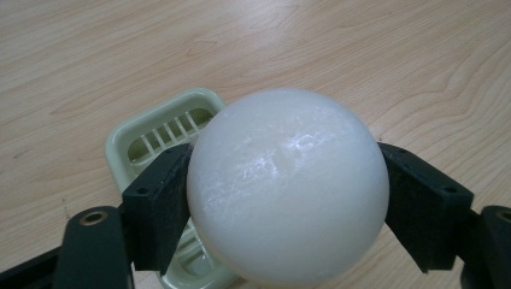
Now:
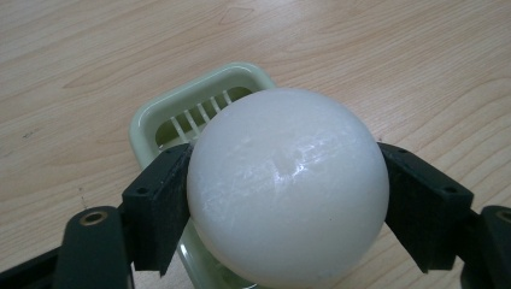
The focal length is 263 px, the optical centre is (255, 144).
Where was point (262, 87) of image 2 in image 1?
[217, 108]
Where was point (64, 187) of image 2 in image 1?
[49, 199]
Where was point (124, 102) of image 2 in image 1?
[104, 125]
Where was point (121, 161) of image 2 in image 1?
[99, 175]
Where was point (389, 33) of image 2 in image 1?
[332, 58]
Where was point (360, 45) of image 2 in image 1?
[307, 69]
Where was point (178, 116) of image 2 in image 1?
[148, 134]
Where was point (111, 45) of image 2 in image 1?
[93, 76]
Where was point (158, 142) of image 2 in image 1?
[130, 157]
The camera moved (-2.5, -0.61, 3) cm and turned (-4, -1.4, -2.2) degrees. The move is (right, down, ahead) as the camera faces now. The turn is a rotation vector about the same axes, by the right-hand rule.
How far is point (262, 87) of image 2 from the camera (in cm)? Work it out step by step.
In image 1: (217, 108)
Lens distortion: small
With the camera's turn undone = (217, 108) rotated by (4, 1.4, 2.2) degrees = (225, 88)
Parallax in x = 225 − 262 = -37 px
Pixels from centre = 225 − 255 = -30 px
Depth = (focal length × move right − pixels from centre × move ahead) ÷ parallax = (263 × (-2.5) − (-30) × 3) ÷ (-37) = (-657.5 − (-90)) ÷ (-37) = -567.5 ÷ (-37) = 15.3 cm
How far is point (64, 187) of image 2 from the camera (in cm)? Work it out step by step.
In image 1: (49, 199)
Lens distortion: small
With the camera's turn undone = (49, 199) rotated by (4, 1.4, 2.2) degrees = (60, 172)
Parallax in y = 172 − 187 = -15 px
Pixels from centre = 172 − 144 = 28 px
Depth = (focal length × move down − pixels from centre × move ahead) ÷ parallax = (263 × (-0.61) − 28 × 3) ÷ (-15) = (-160.43 − 84) ÷ (-15) = -244.43 ÷ (-15) = 16.3 cm
